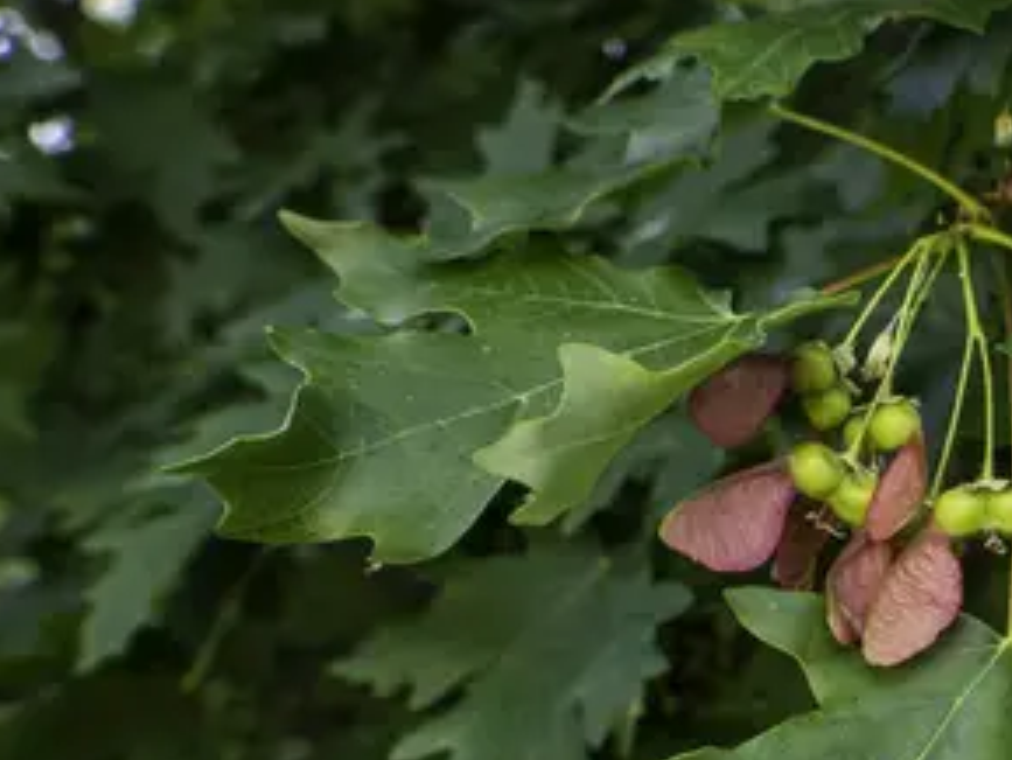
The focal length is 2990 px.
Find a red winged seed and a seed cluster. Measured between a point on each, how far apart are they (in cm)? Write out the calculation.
Red winged seed: pixel (915, 604), depth ~ 33.8 cm
Seed cluster: pixel (863, 509), depth ~ 34.5 cm
Difference in the image plane ~ 1.3 cm
Depth difference = 34.5 - 33.8 = 0.7 cm
Total distance = sqrt(difference in the image plane**2 + depth difference**2) = sqrt(1.3**2 + 0.7**2) = 1.5 cm
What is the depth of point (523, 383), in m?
0.36
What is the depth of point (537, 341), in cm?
35.9
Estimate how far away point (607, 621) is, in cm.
42.2
